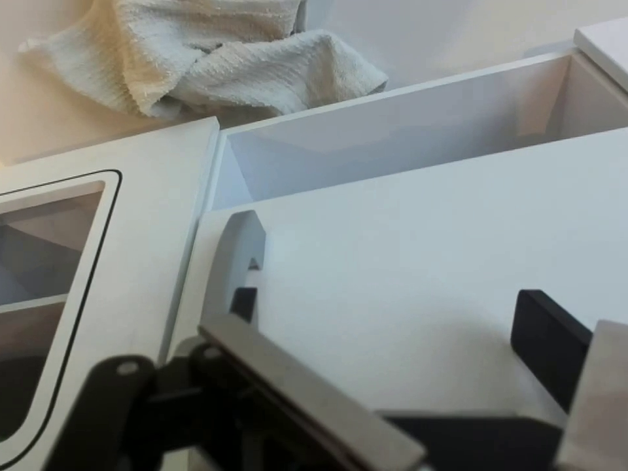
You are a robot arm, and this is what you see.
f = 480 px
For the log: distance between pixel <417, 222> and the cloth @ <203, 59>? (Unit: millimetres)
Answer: They're about 197 mm apart.
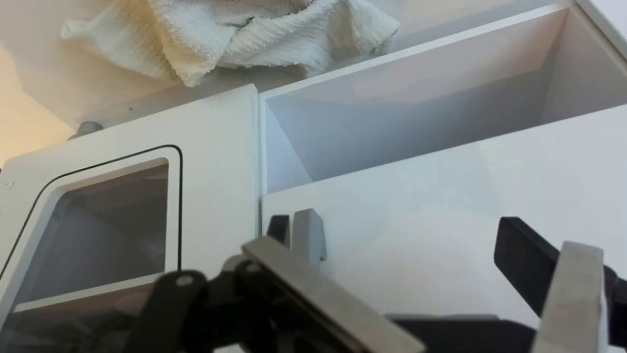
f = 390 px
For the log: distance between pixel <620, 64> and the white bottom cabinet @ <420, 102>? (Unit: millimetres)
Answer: They're about 141 mm apart.
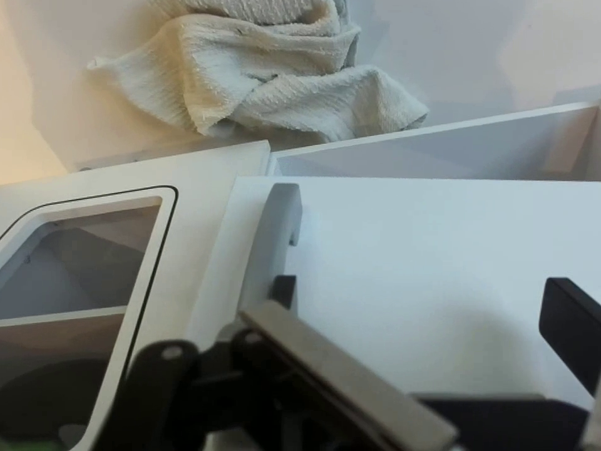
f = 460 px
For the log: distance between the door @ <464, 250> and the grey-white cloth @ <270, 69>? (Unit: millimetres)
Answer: They're about 216 mm apart.
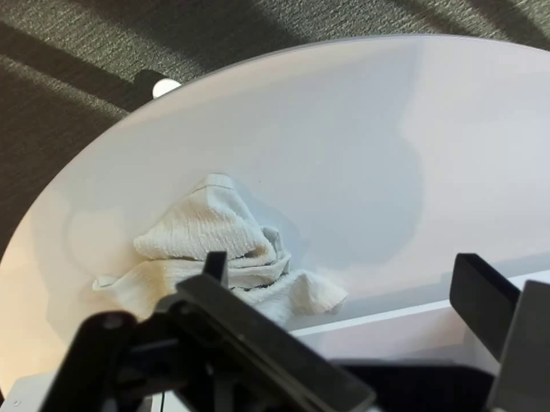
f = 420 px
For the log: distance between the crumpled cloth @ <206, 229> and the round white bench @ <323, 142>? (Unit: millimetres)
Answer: They're about 137 mm apart.
